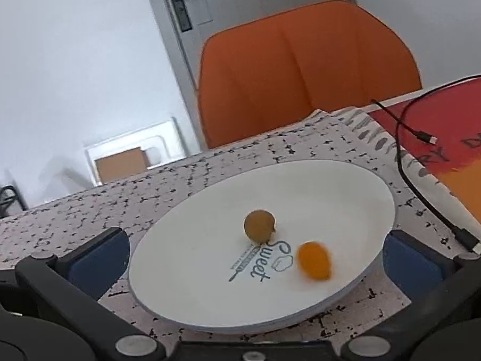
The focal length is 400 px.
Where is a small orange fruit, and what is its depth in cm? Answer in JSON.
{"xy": [312, 256], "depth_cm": 26.4}
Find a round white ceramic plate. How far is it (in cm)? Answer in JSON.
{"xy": [196, 271], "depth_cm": 30.5}
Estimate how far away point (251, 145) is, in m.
0.563
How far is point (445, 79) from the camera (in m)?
1.193
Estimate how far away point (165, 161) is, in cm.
181.2
